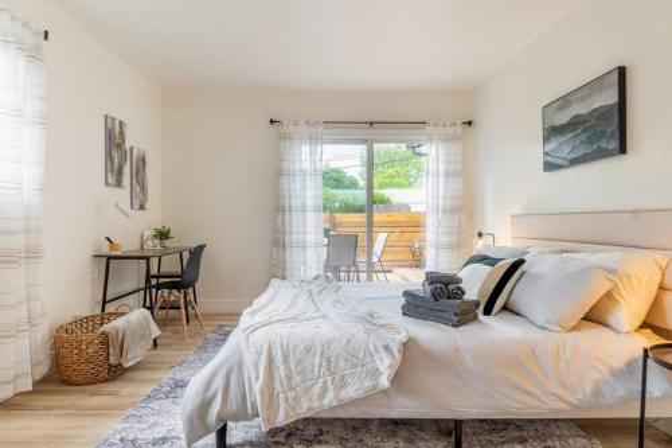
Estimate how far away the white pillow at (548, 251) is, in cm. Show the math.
Opposite edges: (527, 251), (569, 249)
Real span ~ 28.4 cm
Span in pixels = sqrt((569 - 527)**2 + (251 - 249)**2) = 42 px
Focal length ~ 410 px
Depth = focal length * real span / span in pixels = 410 * 28.4 / 42 = 277.2 cm
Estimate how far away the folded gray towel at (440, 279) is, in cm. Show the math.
Opposite edges: (424, 278), (461, 279)
Real span ~ 20.4 cm
Span in pixels = sqrt((461 - 424)**2 + (279 - 278)**2) = 37 px
Depth = focal length * real span / span in pixels = 410 * 20.4 / 37 = 226.1 cm
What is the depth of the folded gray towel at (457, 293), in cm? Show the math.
Opposite edges: (448, 291), (465, 291)
Real span ~ 9.0 cm
Span in pixels = 465 - 448 = 17 px
Depth = focal length * real span / span in pixels = 410 * 9.0 / 17 = 217.1 cm
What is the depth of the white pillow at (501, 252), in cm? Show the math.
Opposite edges: (476, 251), (527, 253)
Real span ~ 36.8 cm
Span in pixels = sqrt((527 - 476)**2 + (253 - 251)**2) = 51 px
Depth = focal length * real span / span in pixels = 410 * 36.8 / 51 = 295.8 cm
